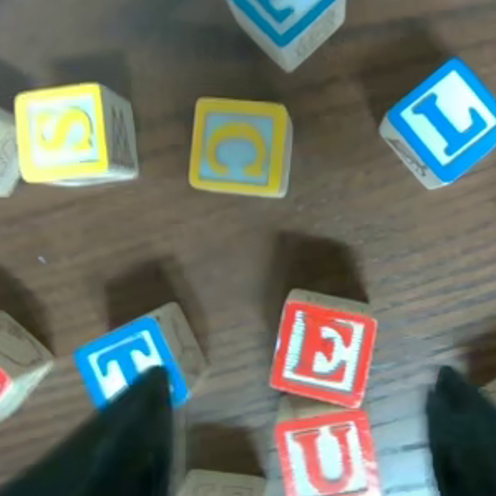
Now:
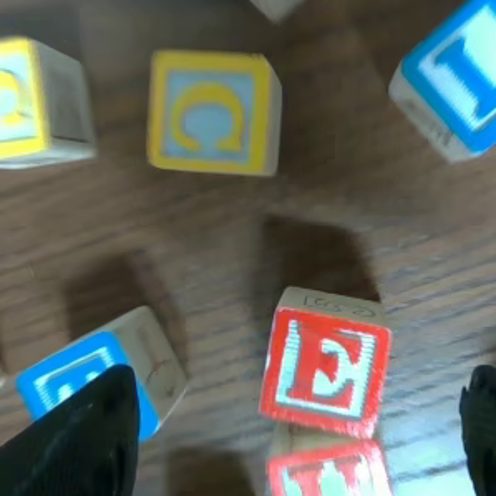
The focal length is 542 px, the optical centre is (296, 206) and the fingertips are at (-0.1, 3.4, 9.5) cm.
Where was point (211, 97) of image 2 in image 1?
[240, 133]
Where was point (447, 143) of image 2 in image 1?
[423, 174]
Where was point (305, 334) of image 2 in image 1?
[309, 322]
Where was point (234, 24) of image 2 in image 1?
[255, 73]
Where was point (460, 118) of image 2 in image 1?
[433, 155]
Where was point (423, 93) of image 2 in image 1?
[405, 135]
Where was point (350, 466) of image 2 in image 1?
[343, 433]
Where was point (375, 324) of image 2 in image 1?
[365, 315]
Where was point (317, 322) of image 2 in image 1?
[318, 313]
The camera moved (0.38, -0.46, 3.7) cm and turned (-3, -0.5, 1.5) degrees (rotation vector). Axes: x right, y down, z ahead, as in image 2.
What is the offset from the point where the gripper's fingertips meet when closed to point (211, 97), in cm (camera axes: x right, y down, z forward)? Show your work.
Same point in image 1: (240, 133)
Lens distortion: small
Corrected for the turn = (240, 133) rotated by (3, 0.5, -1.5) degrees = (242, 105)
Parallax in x = 242 - 211 = 31 px
Pixels from centre = 242 - 296 = -54 px
Depth = (focal length * move right - pixels from centre * move ahead) / parallax = (542 * 0.38 - (-54) * 3.7) / 31 = (205.96 - (-199.8)) / 31 = 405.76 / 31 = 13.1 cm
Right of the camera = (x - centre x) * depth / focal length = (211 - 296) * 13.1 / 542 = -2.1 cm
Down from the camera = (y - centre y) * depth / focal length = (97 - 206) * 13.1 / 542 = -2.6 cm
From the fingertips = (right, down, depth) - fingertips = (-2.1, -2.6, 13.1) - (-0.1, 3.4, 9.5) = (-2.0, -6.0, 3.6) cm
Between the fingers? no
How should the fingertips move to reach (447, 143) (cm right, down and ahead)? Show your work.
Same point in image 1: (423, 174)
Lens distortion: small
Corrected for the turn = (423, 174) rotated by (3, 0.5, -1.5) degrees = (427, 142)
Parallax in x = 427 - 447 = -20 px
Pixels from centre = 427 - 296 = 131 px
Depth = (focal length * move right - pixels from centre * move ahead) / parallax = (542 * 0.38 - 131 * 3.7) / (-20) = (205.96 - 484.7) / (-20) = -278.74 / (-20) = 13.9 cm
Right of the camera = (x - centre x) * depth / focal length = (447 - 296) * 13.9 / 542 = 3.9 cm
Down from the camera = (y - centre y) * depth / focal length = (143 - 206) * 13.9 / 542 = -1.6 cm
From the fingertips = (right, down, depth) - fingertips = (3.9, -1.6, 13.9) - (-0.1, 3.4, 9.5) = (4.0, -5.0, 4.4) cm
Between the fingers? no
